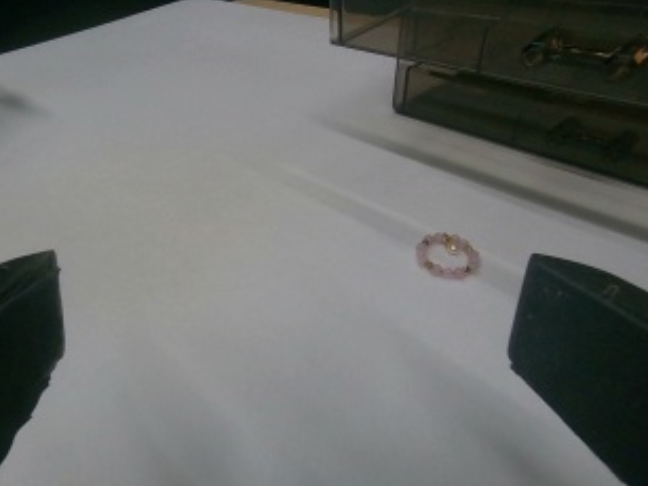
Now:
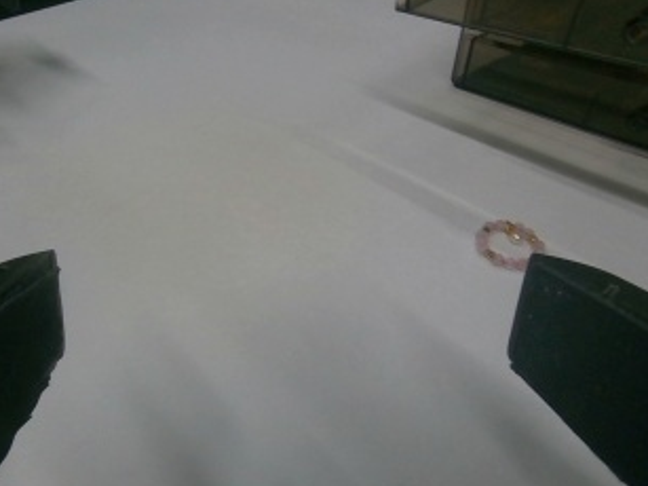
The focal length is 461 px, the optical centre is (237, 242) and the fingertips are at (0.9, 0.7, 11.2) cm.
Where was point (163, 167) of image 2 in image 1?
[117, 197]
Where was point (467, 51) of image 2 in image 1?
[404, 80]
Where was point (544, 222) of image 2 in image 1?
[478, 233]
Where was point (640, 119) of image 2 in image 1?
[558, 136]
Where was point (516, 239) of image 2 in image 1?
[452, 250]
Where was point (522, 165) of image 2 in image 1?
[458, 182]
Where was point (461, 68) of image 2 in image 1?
[400, 96]
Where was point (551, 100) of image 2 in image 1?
[483, 122]
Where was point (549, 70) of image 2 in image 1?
[481, 96]
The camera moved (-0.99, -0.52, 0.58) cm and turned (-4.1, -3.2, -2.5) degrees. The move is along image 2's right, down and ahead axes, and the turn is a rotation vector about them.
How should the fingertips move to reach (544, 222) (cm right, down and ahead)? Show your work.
In image 1: (478, 233)
Lens distortion: small
Corrected for the turn = (478, 233) rotated by (4.1, 3.2, 2.5) degrees = (514, 211)
Shift in x = 514 − 544 = -30 px
Pixels from centre = 514 − 237 = 277 px
Depth = (focal length × move right − pixels from centre × move ahead) ÷ shift = (461 × (-0.99) − 277 × 0.58) ÷ (-30) = (-456.39 − 160.66) ÷ (-30) = -617.05 ÷ (-30) = 20.6 cm
Right of the camera ≈ 13.9 cm
Down from the camera ≈ -0.9 cm
From the fingertips = (right, down, depth) − fingertips = (13.9, -0.9, 20.6) − (0.9, 0.7, 11.2) = (13.0, -1.6, 9.4) cm
Between the fingers? no
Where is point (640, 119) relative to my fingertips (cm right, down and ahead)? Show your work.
In image 1: (558, 136)
Lens distortion: small
Corrected for the turn = (558, 136) rotated by (4.1, 3.2, 2.5) degrees = (610, 111)
Shift in x = 610 − 640 = -30 px
Pixels from centre = 610 − 237 = 373 px
Depth = (focal length × move right − pixels from centre × move ahead) ÷ shift = (461 × (-0.99) − 373 × 0.58) ÷ (-30) = (-456.39 − 216.34) ÷ (-30) = -672.73 ÷ (-30) = 22.4 cm
Right of the camera ≈ 19.8 cm
Down from the camera ≈ -6.1 cm
From the fingertips = (right, down, depth) − fingertips = (19.8, -6.1, 22.4) − (0.9, 0.7, 11.2) = (18.9, -6.8, 11.2) cm
Between the fingers? no
